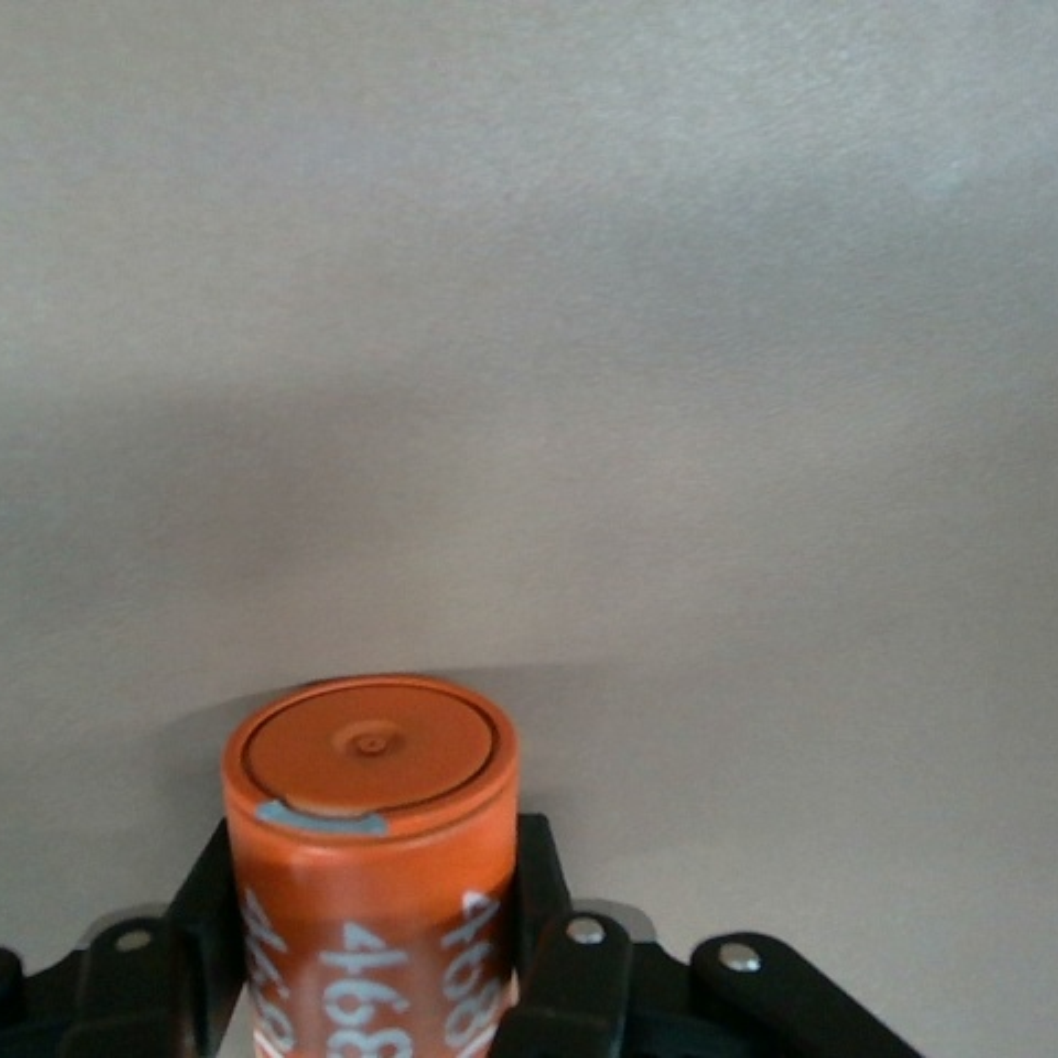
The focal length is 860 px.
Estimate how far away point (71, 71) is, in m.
0.120
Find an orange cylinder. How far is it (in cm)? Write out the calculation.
Position in the image: (371, 783)
Opposite edges: (236, 867), (512, 867)
Size in the image = 512 - 236 = 276 px
Physical size: about 4.1 cm
Depth = focal length * physical size / size in the image = 860 * 4.1 / 276 = 12.8 cm
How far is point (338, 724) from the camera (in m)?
0.139
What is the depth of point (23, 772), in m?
0.148
